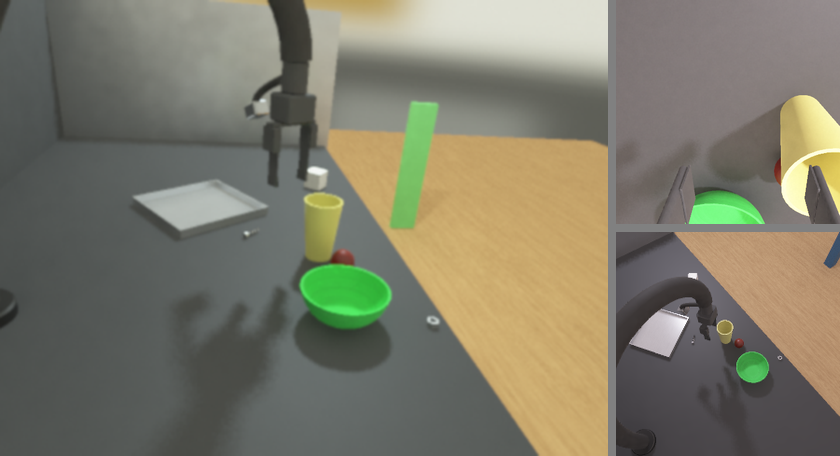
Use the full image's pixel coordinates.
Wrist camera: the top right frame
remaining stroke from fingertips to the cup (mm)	47
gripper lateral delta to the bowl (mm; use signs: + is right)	-40
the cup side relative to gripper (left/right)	right
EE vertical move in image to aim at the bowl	down
